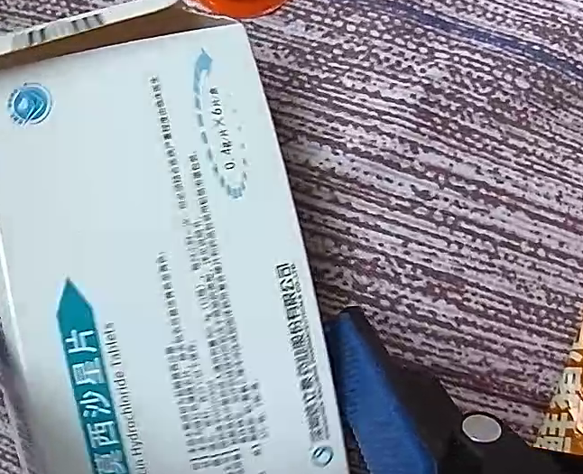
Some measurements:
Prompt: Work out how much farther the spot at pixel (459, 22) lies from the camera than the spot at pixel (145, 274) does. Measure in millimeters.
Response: 37 mm

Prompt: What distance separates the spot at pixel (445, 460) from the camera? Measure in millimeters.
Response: 80 mm

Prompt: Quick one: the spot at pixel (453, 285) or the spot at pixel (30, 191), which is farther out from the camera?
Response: the spot at pixel (453, 285)

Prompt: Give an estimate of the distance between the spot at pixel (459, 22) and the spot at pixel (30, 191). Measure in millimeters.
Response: 115 mm

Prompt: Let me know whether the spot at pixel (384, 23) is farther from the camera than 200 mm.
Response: no

